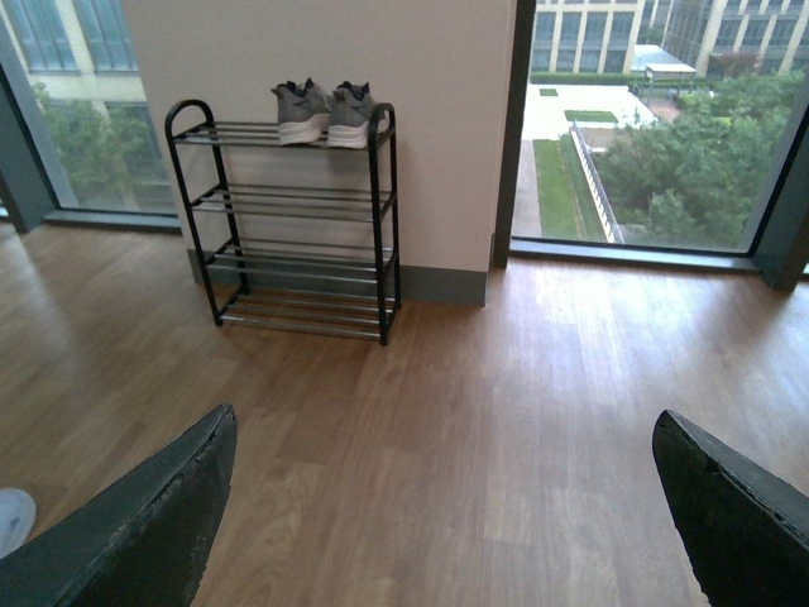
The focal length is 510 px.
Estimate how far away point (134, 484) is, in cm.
7.5
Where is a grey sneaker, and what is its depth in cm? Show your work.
Position in the image: (305, 108)
Edge pixels: (299, 86), (307, 142)
Apparent size = √((307 − 299)² + (142 − 86)²) = 57 px
Real size ≈ 11.4 cm
Distance = focal length × real size / apparent size = 510 × 11.4 / 57 = 102.0 cm
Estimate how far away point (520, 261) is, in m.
1.663
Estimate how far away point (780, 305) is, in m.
1.440
